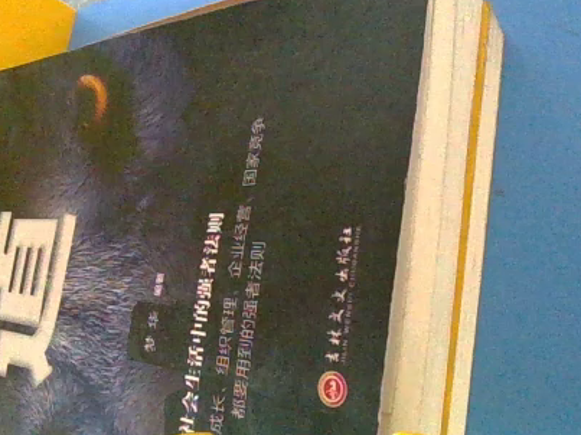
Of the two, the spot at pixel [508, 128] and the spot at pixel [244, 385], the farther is the spot at pixel [508, 128].
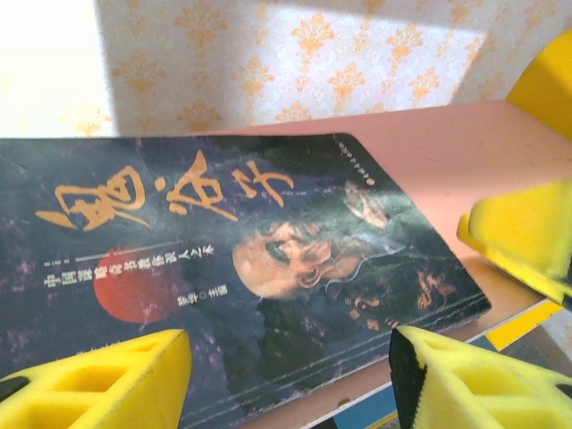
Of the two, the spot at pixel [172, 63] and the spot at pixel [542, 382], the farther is the spot at pixel [172, 63].
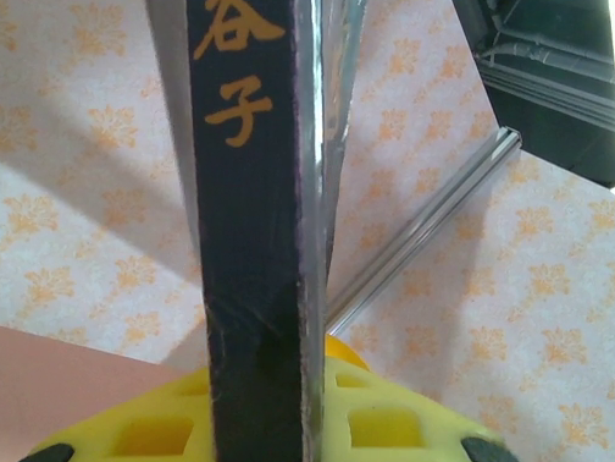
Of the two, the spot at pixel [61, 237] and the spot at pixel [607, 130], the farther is the spot at pixel [607, 130].
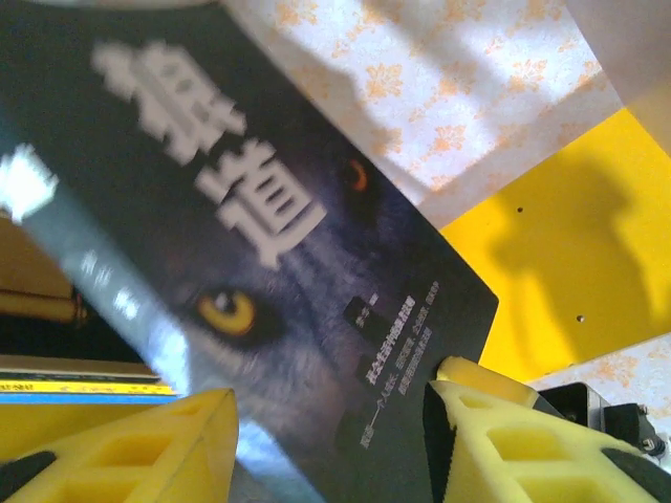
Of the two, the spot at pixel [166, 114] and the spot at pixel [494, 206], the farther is the spot at pixel [494, 206].
